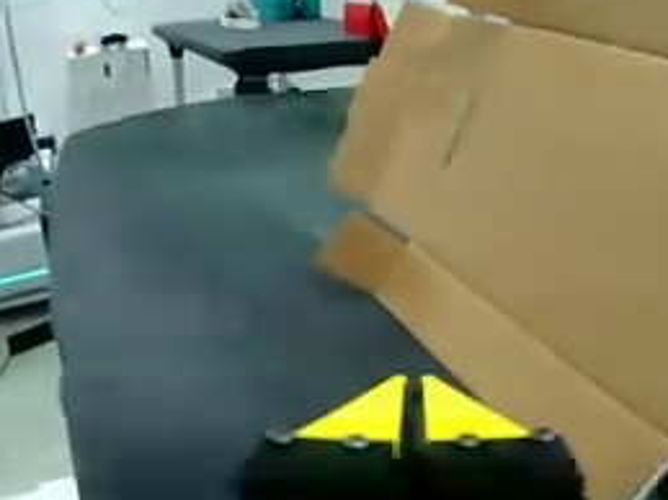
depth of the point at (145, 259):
36.4 cm
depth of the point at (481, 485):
7.4 cm
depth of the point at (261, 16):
217.9 cm
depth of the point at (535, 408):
22.2 cm
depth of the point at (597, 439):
19.5 cm
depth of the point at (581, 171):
22.8 cm
